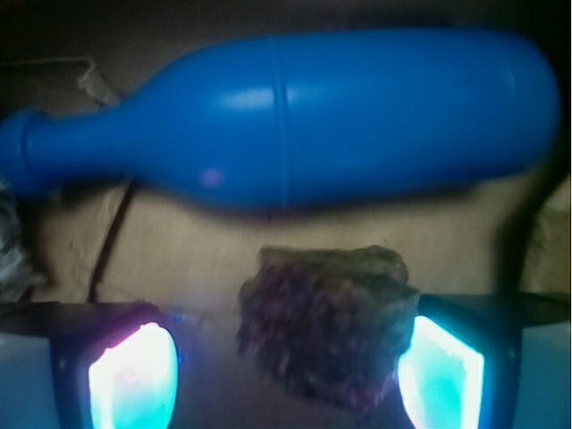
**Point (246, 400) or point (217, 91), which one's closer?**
Point (217, 91).

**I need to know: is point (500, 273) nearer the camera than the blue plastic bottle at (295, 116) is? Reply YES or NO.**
NO.

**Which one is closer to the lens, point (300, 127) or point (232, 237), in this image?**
Point (300, 127).

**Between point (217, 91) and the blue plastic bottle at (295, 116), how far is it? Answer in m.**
About 0.014 metres.

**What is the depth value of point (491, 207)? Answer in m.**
About 0.080 metres.

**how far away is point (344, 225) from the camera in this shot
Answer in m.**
About 0.078 metres.

